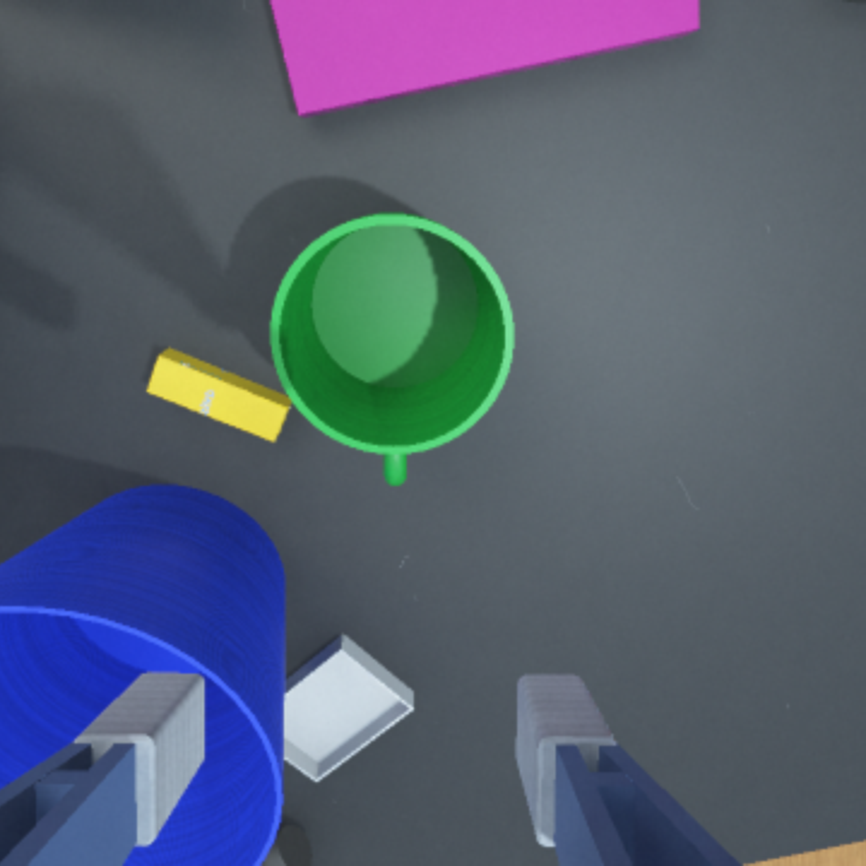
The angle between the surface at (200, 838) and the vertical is 9°.
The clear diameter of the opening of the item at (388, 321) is 3.4 in.
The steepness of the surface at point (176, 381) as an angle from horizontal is 1°.
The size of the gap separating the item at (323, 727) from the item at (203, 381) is 5.3 in.
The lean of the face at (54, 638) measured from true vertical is 9°.
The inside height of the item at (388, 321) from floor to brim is 2.9 in.
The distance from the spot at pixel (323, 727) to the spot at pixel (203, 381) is 9.5 in.
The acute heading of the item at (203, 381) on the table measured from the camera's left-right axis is 25°.
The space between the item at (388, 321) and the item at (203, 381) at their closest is 1.1 in.
